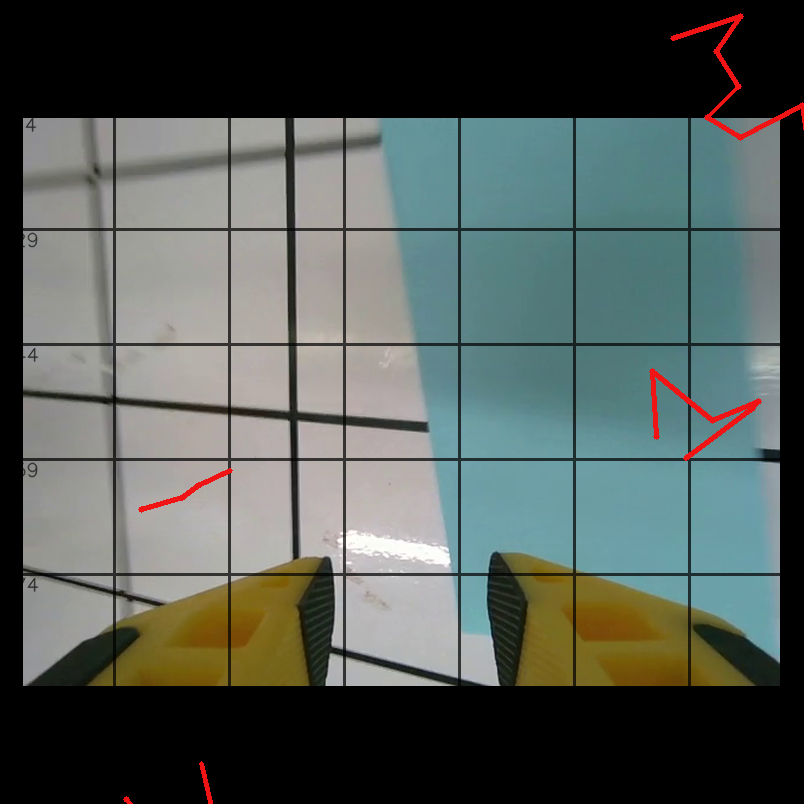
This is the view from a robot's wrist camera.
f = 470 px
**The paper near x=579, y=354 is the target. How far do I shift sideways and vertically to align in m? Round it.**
0.06 meters to the right, 0.02 meters up

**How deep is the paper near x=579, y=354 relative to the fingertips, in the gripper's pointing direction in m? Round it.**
0.07 meters

